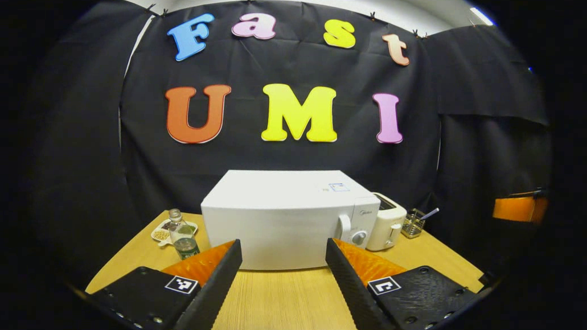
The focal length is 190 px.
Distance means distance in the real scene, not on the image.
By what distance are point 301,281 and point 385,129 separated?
0.798 m

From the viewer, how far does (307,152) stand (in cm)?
77.3

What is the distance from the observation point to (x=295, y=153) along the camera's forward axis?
2.503 ft

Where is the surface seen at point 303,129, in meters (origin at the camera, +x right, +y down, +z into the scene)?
(0.041, -0.171, 0.755)

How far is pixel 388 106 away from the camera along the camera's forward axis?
0.774 metres

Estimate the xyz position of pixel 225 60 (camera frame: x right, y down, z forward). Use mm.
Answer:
(-295, -523, 637)

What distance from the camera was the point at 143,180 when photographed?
2.046 feet

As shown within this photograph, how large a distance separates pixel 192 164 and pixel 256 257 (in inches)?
20.16

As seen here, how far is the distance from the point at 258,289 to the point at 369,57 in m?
1.160

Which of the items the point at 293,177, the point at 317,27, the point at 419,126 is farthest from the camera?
the point at 419,126

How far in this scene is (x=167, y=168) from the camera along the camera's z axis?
25.26 inches

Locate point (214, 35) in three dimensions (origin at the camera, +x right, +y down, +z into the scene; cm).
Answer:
(-37.1, -70.1, 59.1)

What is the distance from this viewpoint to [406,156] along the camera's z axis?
0.836 meters

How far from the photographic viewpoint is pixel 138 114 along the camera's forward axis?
560 mm

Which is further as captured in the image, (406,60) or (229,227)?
(406,60)

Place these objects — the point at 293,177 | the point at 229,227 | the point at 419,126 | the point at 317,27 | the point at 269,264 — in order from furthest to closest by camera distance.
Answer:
the point at 419,126 → the point at 317,27 → the point at 293,177 → the point at 269,264 → the point at 229,227

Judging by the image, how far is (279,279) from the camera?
1.174 ft

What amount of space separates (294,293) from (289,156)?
0.580 metres

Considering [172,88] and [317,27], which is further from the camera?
[317,27]

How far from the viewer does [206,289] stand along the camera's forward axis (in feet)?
0.218

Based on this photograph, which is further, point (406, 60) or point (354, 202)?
point (406, 60)

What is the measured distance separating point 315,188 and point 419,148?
79.3 centimetres

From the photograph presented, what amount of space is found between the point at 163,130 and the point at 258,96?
0.447m
